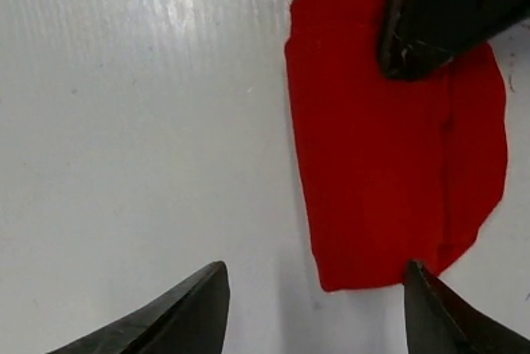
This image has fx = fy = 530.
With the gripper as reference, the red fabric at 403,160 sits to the right.
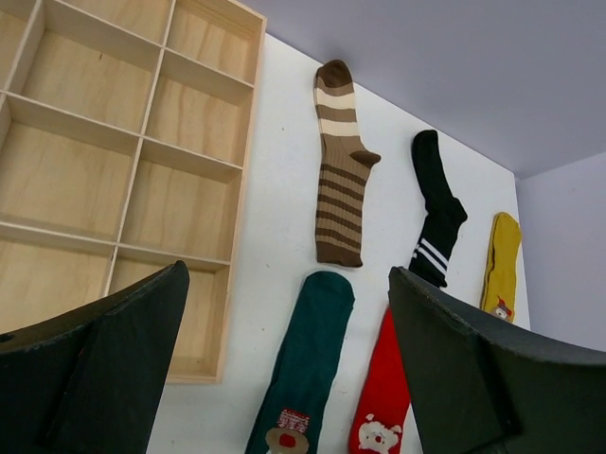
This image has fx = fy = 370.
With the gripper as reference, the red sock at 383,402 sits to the right.
